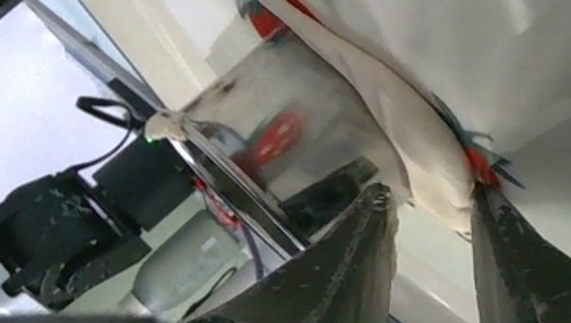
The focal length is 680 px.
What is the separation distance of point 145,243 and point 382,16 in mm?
453

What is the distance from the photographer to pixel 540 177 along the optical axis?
4.64 inches

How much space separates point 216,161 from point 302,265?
0.059 metres

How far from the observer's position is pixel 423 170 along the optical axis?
0.144m

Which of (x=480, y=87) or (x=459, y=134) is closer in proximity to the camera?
(x=480, y=87)

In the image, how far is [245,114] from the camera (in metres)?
0.156

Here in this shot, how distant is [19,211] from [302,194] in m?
0.424

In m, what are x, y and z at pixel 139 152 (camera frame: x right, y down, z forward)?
(-0.108, -0.008, 0.557)

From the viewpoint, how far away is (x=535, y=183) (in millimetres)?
121

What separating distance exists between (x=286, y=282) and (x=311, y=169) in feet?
0.192

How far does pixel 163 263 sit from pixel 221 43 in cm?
56.2

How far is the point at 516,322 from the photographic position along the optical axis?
0.082 meters

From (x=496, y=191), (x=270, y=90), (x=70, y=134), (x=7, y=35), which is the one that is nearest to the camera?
(x=496, y=191)

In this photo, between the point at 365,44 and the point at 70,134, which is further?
the point at 70,134

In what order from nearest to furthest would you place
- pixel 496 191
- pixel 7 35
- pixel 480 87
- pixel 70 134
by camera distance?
pixel 480 87 → pixel 496 191 → pixel 7 35 → pixel 70 134

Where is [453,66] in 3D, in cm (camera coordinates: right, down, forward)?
(2.9, -1.6, 11.3)

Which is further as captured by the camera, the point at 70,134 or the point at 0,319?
the point at 70,134

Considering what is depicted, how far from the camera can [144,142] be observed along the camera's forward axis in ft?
1.848

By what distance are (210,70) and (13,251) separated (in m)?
0.302

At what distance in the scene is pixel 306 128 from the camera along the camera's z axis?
151mm

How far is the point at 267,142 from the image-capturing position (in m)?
0.152

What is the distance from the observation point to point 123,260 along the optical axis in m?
0.540

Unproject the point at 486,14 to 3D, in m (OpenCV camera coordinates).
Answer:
(0.029, -0.021, 0.093)
